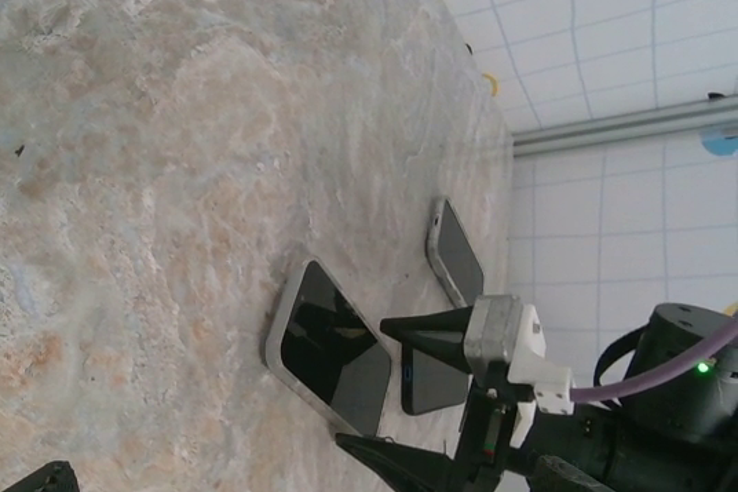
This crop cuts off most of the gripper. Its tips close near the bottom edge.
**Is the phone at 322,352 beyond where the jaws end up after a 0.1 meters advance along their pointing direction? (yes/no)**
yes

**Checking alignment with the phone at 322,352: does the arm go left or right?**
right

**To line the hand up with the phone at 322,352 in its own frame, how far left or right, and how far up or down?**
0.014 meters to the right, 0.105 meters down

